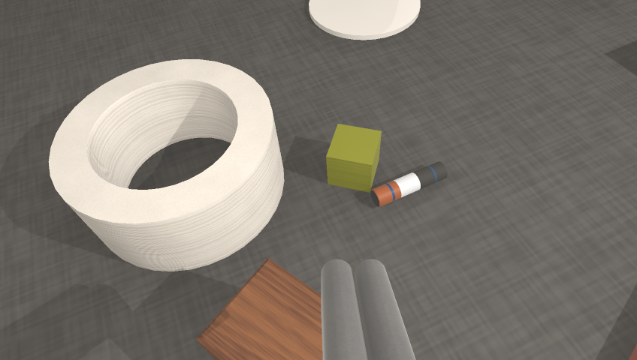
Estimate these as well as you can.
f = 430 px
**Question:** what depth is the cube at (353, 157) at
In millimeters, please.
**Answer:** 231 millimeters

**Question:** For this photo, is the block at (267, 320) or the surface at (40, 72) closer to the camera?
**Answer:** The block at (267, 320)

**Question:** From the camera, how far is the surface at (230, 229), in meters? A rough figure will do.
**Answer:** 0.21 meters

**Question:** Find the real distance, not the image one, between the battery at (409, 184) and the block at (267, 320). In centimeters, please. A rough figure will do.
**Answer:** 12 centimeters

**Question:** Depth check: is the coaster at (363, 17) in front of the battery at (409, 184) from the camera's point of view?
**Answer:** No

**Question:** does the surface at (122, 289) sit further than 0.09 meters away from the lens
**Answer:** Yes

